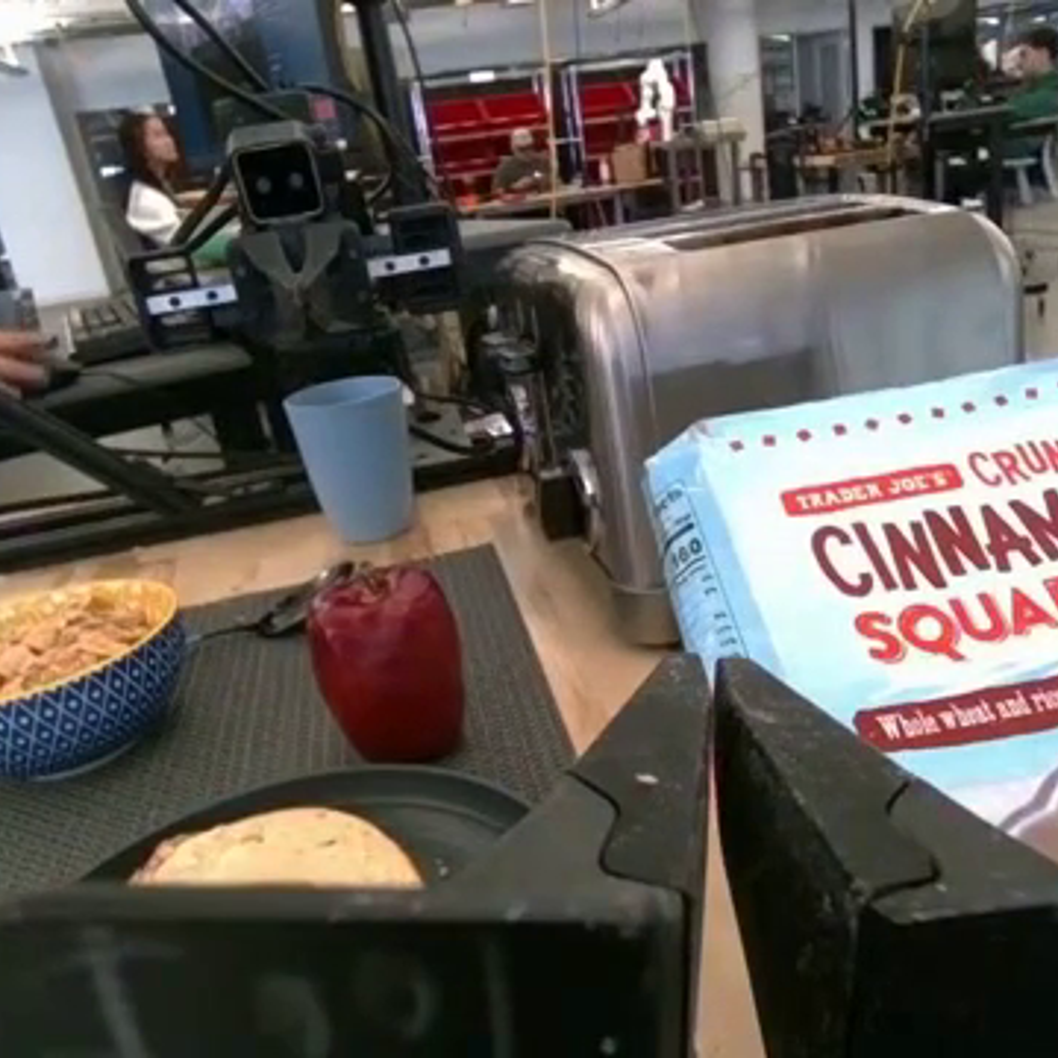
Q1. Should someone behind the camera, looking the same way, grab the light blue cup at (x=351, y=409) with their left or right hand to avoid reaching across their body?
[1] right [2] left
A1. 2

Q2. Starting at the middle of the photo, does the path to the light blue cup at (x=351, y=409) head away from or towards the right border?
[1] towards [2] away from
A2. 2

